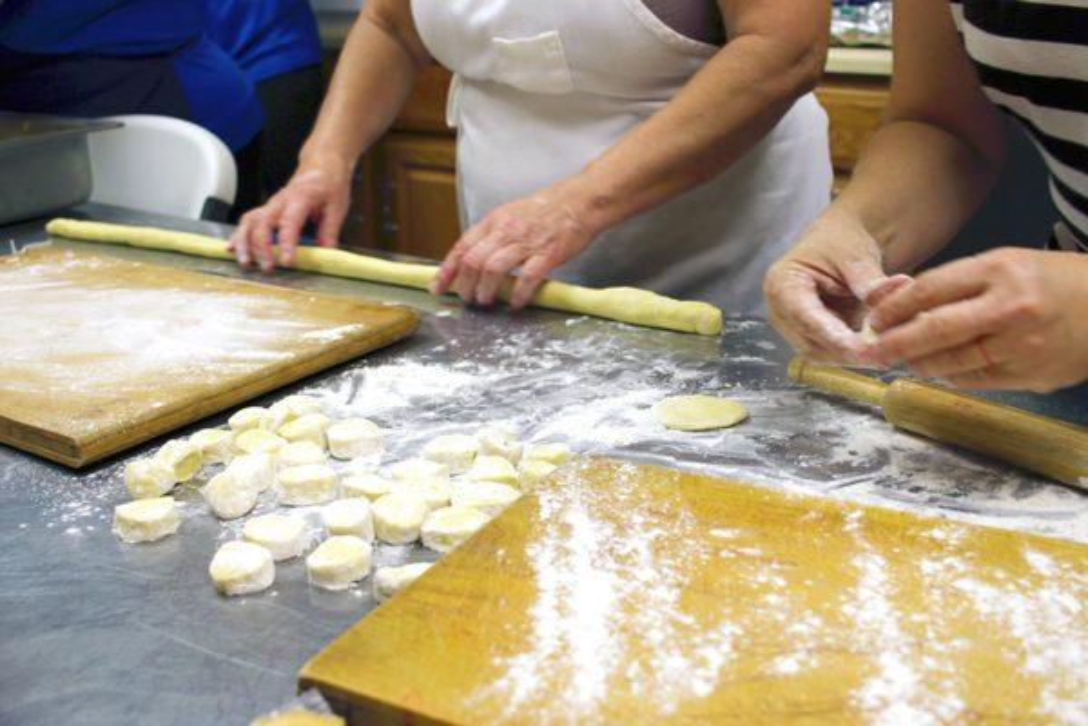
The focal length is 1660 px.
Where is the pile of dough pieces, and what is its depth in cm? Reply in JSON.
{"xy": [340, 494], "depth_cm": 125.7}
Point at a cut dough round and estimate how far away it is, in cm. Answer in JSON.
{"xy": [699, 412], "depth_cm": 133.9}
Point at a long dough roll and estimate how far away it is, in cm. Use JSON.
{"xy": [421, 274], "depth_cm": 167.5}
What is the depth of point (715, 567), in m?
1.08
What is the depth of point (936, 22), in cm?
144.1
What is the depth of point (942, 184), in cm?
145.4
